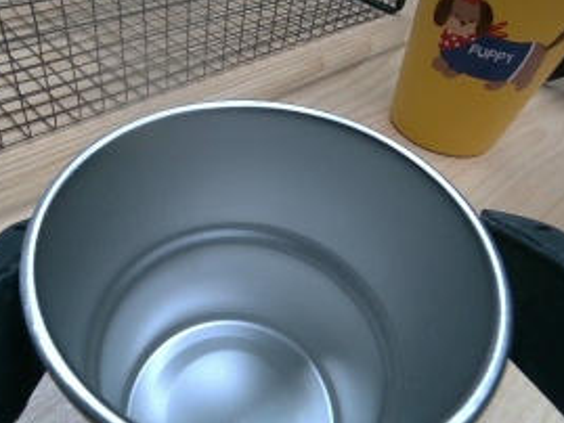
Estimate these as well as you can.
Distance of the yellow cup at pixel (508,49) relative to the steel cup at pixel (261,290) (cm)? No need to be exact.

16 cm

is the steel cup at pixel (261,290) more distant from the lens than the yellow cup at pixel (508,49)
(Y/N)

N

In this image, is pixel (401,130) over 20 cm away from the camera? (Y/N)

Y

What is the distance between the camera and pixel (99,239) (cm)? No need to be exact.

8 cm

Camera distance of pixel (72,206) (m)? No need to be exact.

0.07 m

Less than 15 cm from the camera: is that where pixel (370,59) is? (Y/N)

N

